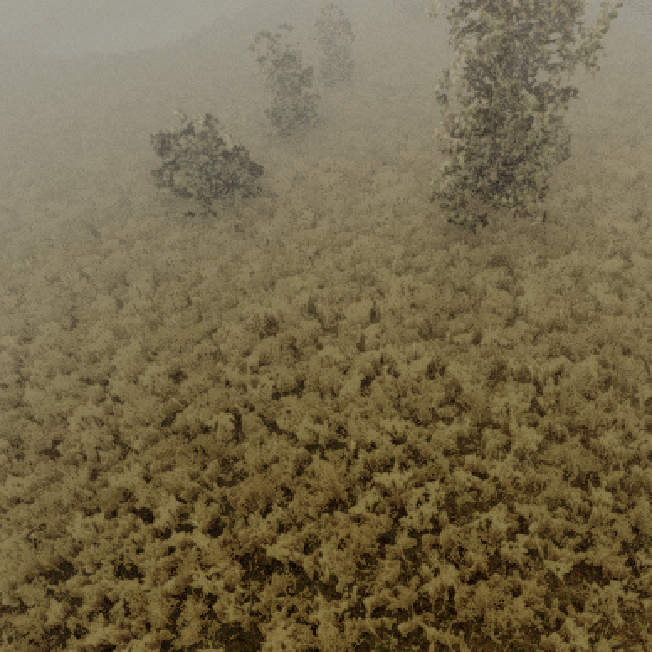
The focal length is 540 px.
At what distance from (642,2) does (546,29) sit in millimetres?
25625

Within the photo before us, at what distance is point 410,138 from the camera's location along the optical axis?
20.3m

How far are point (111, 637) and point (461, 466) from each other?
5649 millimetres

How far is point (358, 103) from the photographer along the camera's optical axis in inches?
942

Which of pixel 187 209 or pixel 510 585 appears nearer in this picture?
pixel 510 585

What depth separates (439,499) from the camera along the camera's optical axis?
324 inches

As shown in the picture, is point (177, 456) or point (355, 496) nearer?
point (355, 496)

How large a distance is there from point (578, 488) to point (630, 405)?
228 cm

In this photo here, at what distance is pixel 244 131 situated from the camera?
23779mm

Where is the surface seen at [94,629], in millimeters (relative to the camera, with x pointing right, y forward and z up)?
(-3140, 7868, -4231)

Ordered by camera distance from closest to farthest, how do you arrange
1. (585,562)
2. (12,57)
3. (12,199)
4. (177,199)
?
(585,562) < (177,199) < (12,199) < (12,57)

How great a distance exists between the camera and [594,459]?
8.21m

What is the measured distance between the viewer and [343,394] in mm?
10285

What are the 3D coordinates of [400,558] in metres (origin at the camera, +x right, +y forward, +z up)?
(1.15, 7.88, -3.50)

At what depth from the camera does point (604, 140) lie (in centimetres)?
1719

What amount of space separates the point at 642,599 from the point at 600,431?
277 centimetres

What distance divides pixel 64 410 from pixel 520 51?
1209 centimetres

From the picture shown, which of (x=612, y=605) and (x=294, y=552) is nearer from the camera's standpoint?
(x=612, y=605)

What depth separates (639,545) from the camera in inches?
279

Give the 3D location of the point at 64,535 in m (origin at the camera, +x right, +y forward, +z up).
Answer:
(-4.18, 9.38, -3.44)

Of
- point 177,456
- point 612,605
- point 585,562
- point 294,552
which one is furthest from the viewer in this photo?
point 177,456

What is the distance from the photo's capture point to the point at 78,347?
45.7 feet
